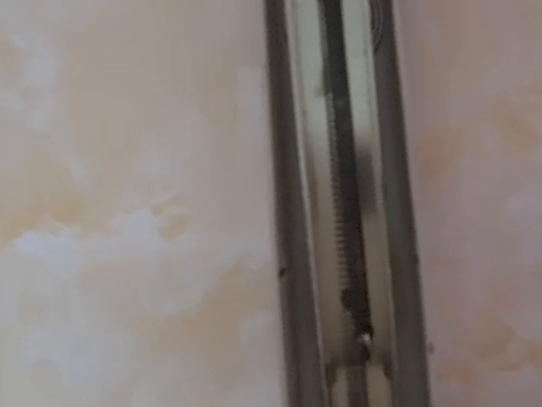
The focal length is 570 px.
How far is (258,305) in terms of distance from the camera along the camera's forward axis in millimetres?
120

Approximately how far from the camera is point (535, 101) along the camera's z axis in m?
0.104

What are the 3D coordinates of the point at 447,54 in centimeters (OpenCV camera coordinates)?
(3.6, -2.8, 10.8)

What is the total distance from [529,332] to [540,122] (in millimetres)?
39

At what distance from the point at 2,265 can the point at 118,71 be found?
48 millimetres

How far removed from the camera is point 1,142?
13.6cm

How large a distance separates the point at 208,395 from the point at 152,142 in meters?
0.052

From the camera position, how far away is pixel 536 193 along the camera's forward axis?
0.340 feet

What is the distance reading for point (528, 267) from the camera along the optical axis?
104mm

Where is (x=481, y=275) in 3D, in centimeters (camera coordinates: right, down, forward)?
(4.3, 1.4, 10.7)

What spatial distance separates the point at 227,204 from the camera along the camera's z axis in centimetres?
12.2

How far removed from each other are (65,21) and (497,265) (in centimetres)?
10.3

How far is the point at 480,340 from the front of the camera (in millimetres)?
107

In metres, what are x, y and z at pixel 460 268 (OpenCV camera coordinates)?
(0.038, 0.012, 0.108)

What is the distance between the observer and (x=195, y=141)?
4.87 inches

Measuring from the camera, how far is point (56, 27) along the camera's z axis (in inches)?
5.21
